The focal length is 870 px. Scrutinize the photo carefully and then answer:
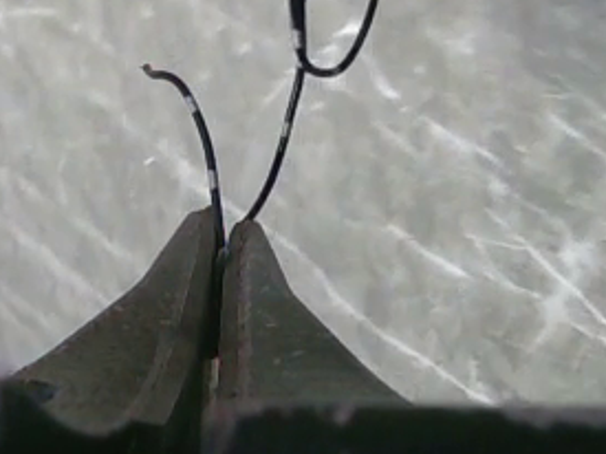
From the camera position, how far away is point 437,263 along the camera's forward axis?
262 millimetres

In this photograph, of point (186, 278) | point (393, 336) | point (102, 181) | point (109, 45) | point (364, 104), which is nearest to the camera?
point (186, 278)

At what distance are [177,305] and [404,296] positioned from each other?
183 mm

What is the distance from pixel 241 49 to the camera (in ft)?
0.806

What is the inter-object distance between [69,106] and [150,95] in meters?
0.041

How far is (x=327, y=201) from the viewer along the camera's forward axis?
0.880ft

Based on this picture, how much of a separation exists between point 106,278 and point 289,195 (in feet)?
0.395

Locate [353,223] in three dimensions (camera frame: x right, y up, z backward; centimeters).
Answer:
(1.5, 0.1, -26.9)

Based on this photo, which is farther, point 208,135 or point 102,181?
point 102,181

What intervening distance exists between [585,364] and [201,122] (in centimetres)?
13.6

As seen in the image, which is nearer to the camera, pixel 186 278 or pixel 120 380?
pixel 120 380

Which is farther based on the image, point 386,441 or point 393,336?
point 393,336

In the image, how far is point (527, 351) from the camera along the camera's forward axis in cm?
26.7

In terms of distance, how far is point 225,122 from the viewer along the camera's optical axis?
0.878 feet

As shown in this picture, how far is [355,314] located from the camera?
0.295 meters

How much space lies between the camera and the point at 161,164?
29.6 centimetres

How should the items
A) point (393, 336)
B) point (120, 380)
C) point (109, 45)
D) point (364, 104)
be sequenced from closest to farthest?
point (120, 380), point (364, 104), point (109, 45), point (393, 336)

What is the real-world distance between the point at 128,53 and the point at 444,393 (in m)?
0.153

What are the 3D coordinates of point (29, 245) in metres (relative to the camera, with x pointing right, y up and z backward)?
(-0.120, -0.008, -0.376)

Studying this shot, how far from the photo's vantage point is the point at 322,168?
0.852ft

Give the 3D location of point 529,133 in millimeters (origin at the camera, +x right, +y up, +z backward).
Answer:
(57, 24, -217)

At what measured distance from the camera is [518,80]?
0.210 m

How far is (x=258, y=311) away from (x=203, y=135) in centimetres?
18.1
